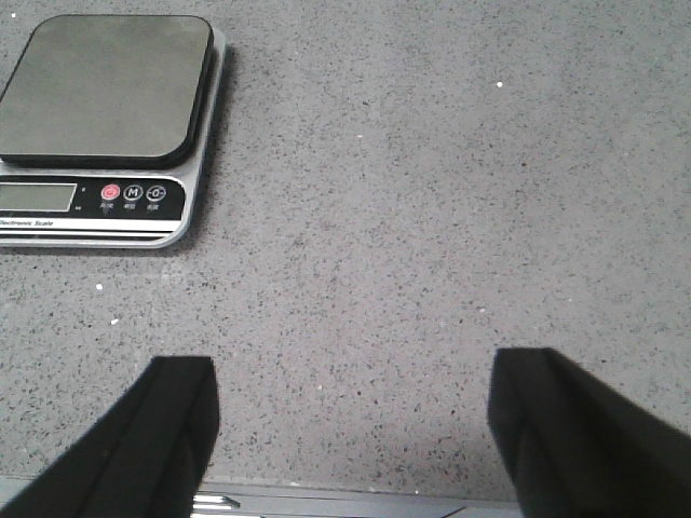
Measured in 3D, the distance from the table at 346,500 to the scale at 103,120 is 280mm.
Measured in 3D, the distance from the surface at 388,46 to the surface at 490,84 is 92mm.
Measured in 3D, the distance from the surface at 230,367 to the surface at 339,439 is 74mm.
